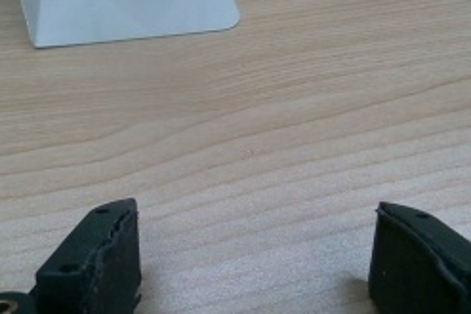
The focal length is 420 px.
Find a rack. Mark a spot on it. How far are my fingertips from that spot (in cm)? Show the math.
Where the fingertips would meet: at (251, 235), depth ≈ 11.4 cm
Rack: at (126, 8), depth ≈ 17.5 cm
Ahead = object depth - fingertip depth = 17.5 - 11.4 = 6.1 cm
Right of the fingertips ≈ -4.7 cm
Down from the fingertips ≈ -9.3 cm
Straight-line distance = √(ahead² + right² + down²) = √(6.1² + (-4.7)² + (-9.3)²) = 12.1 cm
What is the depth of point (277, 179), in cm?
12.7
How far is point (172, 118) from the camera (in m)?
0.141
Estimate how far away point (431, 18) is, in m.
0.178
